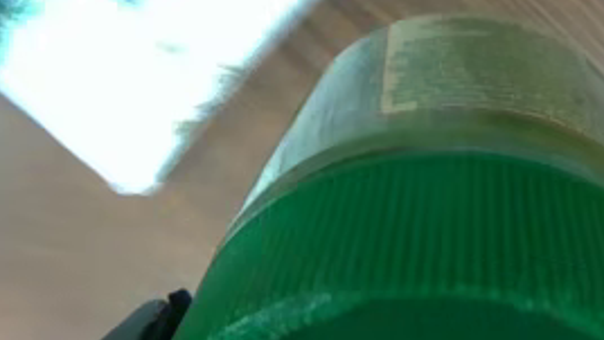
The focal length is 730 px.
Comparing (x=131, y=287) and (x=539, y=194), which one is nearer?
(x=539, y=194)

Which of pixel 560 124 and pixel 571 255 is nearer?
pixel 571 255

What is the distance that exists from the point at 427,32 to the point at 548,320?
0.201 ft

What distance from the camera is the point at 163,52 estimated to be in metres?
0.19

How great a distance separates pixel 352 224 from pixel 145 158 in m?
0.16

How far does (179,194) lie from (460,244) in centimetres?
18.6

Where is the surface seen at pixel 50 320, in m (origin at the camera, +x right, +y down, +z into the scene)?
(-0.087, 0.052, 0.287)

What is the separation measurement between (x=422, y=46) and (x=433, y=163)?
35 mm

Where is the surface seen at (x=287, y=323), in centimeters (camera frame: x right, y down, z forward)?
(-0.1, 1.3, 6.8)

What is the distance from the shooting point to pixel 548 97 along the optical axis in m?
0.10

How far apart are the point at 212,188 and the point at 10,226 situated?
7.8 cm

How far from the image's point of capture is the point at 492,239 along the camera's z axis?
6.8 centimetres

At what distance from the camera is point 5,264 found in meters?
0.28

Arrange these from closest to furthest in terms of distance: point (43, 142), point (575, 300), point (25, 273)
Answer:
1. point (575, 300)
2. point (43, 142)
3. point (25, 273)

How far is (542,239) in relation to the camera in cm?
6.8

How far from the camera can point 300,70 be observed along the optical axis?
0.21m

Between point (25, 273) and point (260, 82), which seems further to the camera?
point (25, 273)

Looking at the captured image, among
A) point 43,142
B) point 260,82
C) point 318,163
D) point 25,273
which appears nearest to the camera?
point 318,163

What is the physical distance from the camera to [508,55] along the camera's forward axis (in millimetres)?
104

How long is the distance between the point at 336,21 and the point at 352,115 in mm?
116

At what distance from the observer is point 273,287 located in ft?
0.23

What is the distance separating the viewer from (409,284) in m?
0.07

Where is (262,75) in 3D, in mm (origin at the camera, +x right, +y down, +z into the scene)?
(-11, -28, 218)
